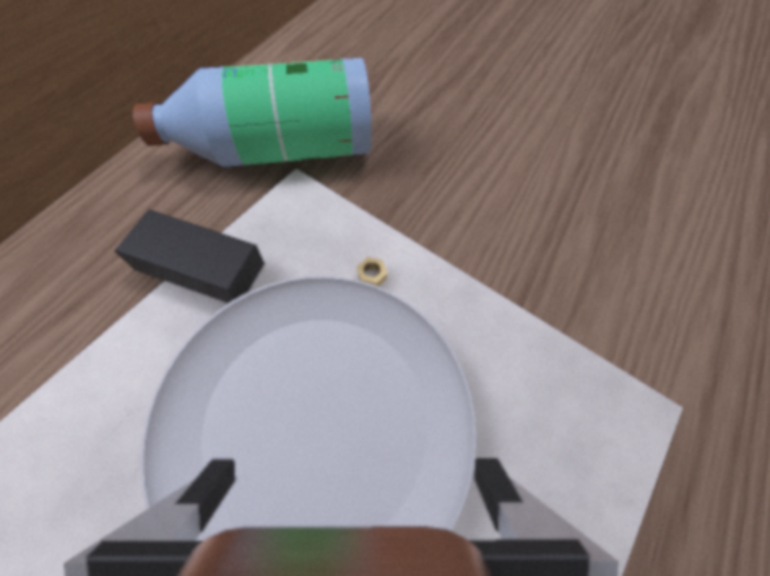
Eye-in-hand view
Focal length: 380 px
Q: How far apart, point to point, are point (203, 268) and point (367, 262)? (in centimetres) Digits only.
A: 11
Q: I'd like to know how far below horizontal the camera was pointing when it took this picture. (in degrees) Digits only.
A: 62
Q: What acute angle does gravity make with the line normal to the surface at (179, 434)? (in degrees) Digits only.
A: 30
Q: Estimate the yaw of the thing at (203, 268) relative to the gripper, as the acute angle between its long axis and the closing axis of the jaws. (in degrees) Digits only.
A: 20
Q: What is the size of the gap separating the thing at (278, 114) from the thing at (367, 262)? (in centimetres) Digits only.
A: 10
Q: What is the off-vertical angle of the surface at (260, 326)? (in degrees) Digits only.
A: 63
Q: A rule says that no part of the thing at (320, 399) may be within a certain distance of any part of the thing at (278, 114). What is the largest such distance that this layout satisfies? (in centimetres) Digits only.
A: 11
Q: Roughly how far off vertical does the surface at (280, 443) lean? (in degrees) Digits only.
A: 90
